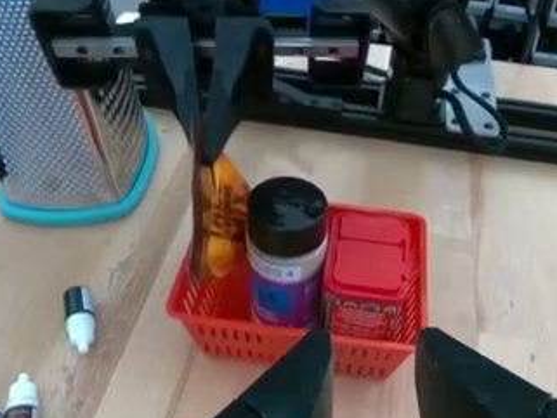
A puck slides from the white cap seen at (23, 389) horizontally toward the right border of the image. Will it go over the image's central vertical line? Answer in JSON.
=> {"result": "yes"}
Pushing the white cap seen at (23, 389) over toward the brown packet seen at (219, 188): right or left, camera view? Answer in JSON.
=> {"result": "right"}
